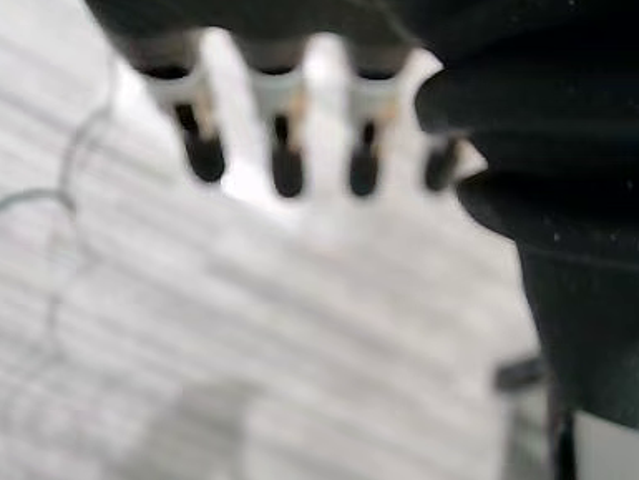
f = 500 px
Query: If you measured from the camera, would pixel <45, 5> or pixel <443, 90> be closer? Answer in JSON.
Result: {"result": "pixel <443, 90>"}
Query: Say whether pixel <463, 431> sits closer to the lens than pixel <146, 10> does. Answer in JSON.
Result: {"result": false}
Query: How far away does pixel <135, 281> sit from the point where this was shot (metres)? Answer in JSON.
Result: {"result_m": 0.623}
